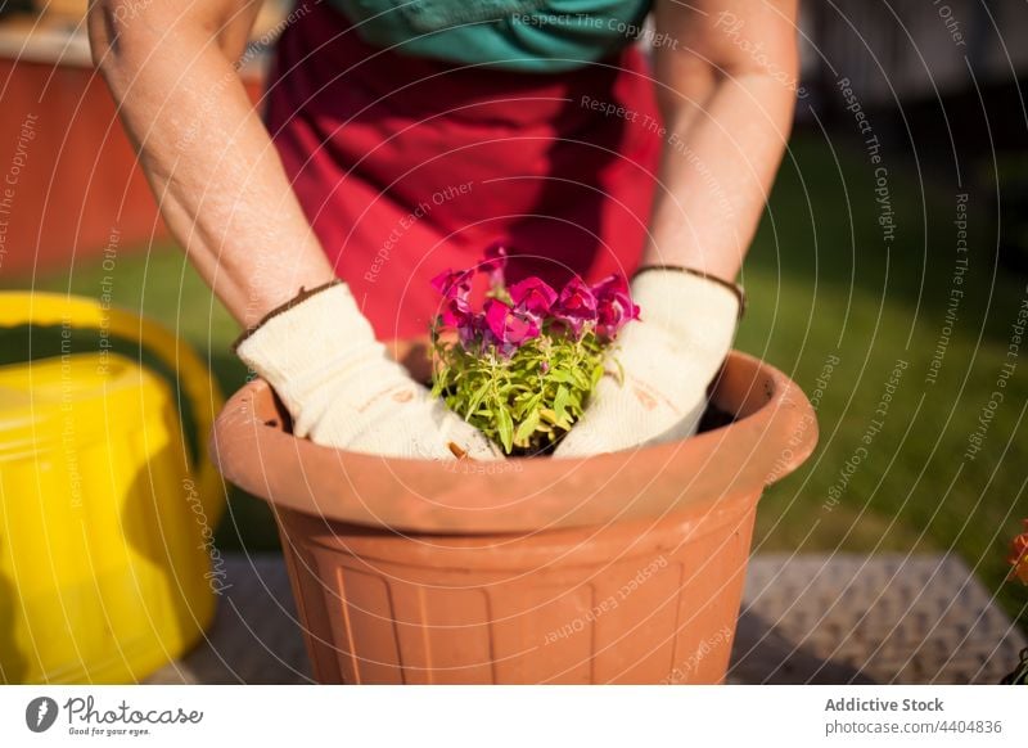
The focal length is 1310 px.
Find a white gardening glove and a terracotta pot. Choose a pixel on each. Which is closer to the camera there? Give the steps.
White gardening glove: pixel (354, 384), depth ~ 86.5 cm
Terracotta pot: pixel (521, 544), depth ~ 78.4 cm
Depths: 78.4 < 86.5
Closer: terracotta pot
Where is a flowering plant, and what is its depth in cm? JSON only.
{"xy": [522, 350], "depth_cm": 87.8}
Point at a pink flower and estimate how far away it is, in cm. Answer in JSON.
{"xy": [613, 306], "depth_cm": 87.2}
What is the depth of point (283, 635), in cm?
113.7
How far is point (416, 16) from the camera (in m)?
0.94
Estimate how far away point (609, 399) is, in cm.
86.0
